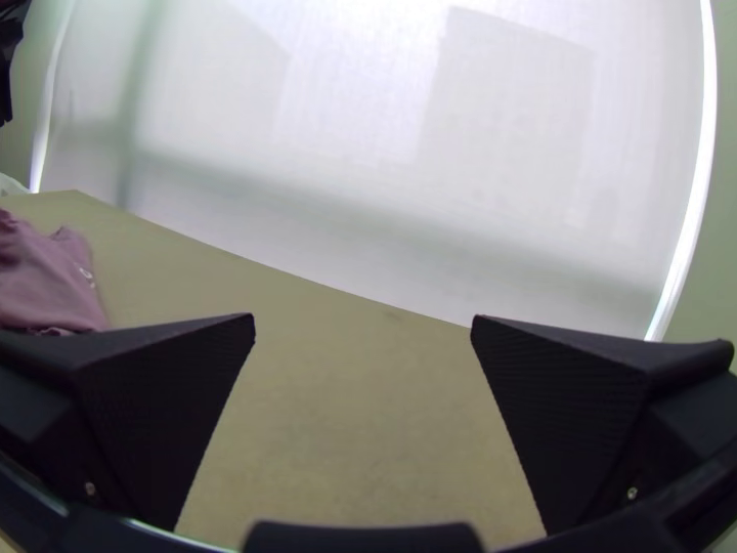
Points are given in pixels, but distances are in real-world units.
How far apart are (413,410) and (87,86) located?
1162mm

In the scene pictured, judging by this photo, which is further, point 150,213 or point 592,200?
point 150,213

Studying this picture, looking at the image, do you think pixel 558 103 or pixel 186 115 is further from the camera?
pixel 186 115

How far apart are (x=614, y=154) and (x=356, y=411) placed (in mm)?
628

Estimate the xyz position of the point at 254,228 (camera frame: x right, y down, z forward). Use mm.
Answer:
(-234, -95, 692)

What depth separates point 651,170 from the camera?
509 mm

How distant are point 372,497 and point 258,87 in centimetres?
70.4

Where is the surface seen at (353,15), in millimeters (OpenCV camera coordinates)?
(-28, -495, 538)

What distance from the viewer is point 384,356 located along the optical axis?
0.415 meters

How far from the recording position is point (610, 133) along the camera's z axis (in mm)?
509

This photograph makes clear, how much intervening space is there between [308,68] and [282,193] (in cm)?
25.4

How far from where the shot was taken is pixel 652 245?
549 millimetres

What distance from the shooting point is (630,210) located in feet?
1.778

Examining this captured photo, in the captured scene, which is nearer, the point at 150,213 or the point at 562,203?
the point at 562,203

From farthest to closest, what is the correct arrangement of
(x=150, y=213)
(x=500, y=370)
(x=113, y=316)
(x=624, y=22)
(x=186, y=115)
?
(x=150, y=213) > (x=186, y=115) > (x=624, y=22) > (x=113, y=316) > (x=500, y=370)

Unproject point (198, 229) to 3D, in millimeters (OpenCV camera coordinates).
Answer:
(-383, -97, 721)

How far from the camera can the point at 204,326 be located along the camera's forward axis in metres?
0.079

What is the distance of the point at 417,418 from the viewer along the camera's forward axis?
0.314 meters

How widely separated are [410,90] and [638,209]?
0.508 meters

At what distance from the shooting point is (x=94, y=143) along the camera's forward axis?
0.720m

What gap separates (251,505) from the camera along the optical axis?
181 mm

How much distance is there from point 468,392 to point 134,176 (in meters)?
0.875

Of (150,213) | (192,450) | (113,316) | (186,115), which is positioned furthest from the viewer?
(150,213)
